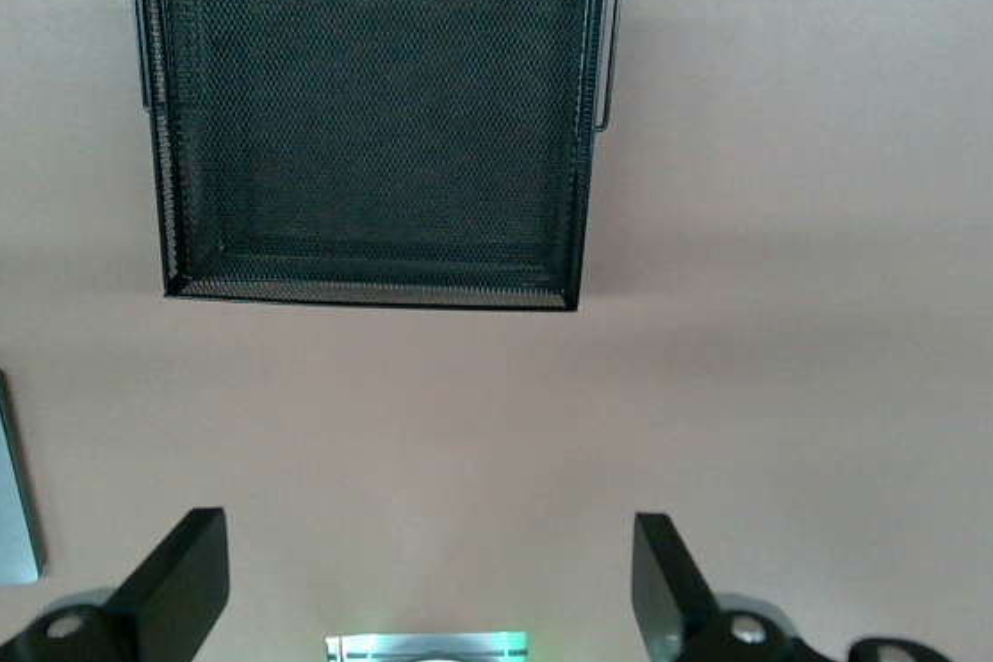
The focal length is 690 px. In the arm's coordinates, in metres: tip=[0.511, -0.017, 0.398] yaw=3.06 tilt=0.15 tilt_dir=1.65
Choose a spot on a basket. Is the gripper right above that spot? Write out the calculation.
Basket: at (377, 113)
Going straight down, the gripper lands at: (451, 230)
Offset right in the picture ≈ -0.045 m
Offset up in the picture ≈ 0.089 m
Picture right, in the arm's axes = (cos(yaw), sin(yaw)) = (cos(3.06), sin(3.06)) = (-0.997, 0.082)
Picture up, in the arm's axes = (-sin(yaw), cos(yaw)) = (-0.082, -0.997)
Move = offset right × picture right + offset up × picture up = -0.045 × (-0.997, 0.082) + 0.089 × (-0.082, -0.997) = (0.038, -0.092) m
New position = tip + move = (0.511, -0.017) + (0.038, -0.092) = (0.549, -0.109) m
Distance to move = √(0.038² + (-0.092)²) = 0.100 m
Lined up (within 0.02 m)? 0.100 ≥ 0.02, so no
